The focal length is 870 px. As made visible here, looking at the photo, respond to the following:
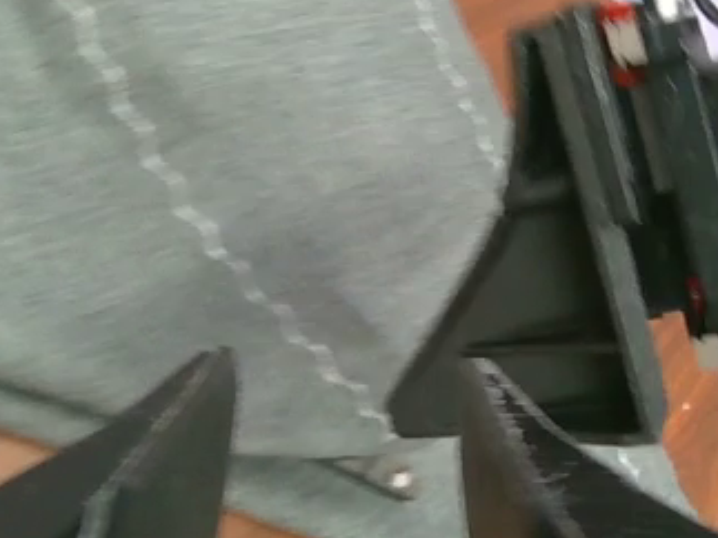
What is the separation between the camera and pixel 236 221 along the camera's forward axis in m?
0.35

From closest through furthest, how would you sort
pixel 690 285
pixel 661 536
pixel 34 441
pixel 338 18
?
pixel 661 536 → pixel 690 285 → pixel 34 441 → pixel 338 18

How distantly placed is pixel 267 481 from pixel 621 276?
0.18 metres

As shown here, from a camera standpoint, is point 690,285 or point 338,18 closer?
point 690,285

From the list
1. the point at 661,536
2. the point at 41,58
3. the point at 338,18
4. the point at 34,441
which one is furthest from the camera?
the point at 338,18

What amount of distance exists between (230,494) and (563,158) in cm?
18.0

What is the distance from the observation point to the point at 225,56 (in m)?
0.37

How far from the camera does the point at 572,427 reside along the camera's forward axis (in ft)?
0.70

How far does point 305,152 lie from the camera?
37.8 centimetres

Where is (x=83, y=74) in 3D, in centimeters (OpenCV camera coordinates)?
(-10.2, -7.3, 32.3)

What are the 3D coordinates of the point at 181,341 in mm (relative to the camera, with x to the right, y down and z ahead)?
(-64, 26, 320)

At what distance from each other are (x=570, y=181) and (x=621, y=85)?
2.4 cm

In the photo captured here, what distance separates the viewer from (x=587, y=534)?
0.248 ft

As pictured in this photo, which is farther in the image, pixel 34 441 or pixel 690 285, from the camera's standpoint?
pixel 34 441

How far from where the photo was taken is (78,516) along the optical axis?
8.2 cm

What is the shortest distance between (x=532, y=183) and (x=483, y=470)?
0.10 m

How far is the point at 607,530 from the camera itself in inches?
3.05

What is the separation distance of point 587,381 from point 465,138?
24.9cm

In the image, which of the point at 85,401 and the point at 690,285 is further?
the point at 85,401

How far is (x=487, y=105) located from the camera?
1.517 ft

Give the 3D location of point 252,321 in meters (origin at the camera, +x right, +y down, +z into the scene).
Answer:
(-0.041, 0.020, 0.340)

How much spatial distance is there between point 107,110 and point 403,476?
0.610ft

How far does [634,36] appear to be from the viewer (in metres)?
0.18
